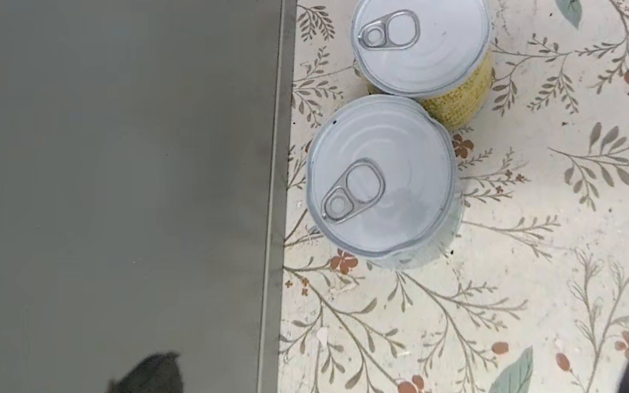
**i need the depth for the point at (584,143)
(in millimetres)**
273 mm

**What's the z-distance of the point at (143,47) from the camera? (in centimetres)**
20.1 cm

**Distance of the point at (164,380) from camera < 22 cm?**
yep

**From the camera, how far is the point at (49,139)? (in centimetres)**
16.1 cm

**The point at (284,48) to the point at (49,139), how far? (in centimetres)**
19.6 cm

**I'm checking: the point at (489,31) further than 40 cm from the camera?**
nope

